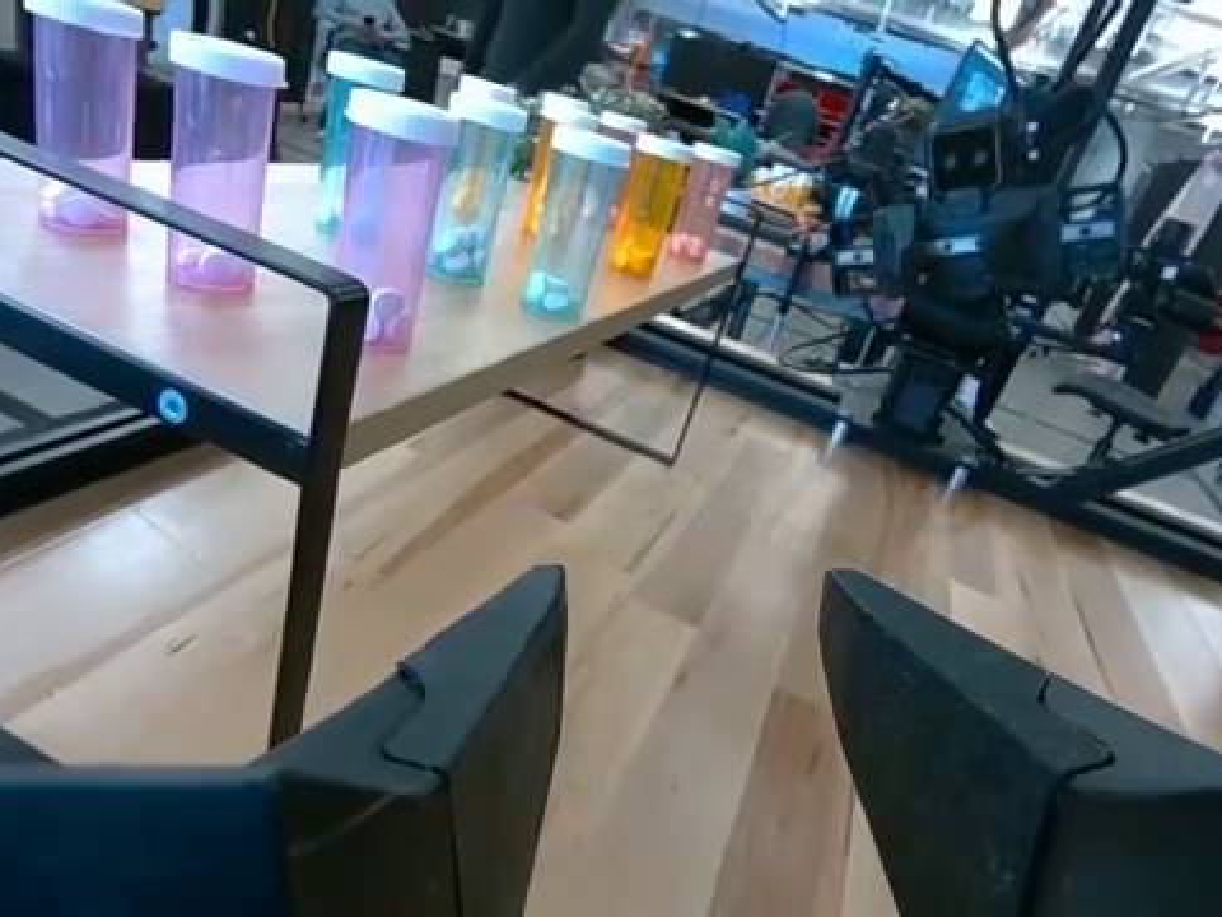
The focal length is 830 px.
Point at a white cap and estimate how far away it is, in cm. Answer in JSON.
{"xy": [212, 54], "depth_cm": 19.5}
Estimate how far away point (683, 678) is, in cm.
36.8
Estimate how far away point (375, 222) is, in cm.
20.6
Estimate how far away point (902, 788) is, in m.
0.084
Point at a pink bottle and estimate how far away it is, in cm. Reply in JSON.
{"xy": [406, 131], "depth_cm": 19.2}
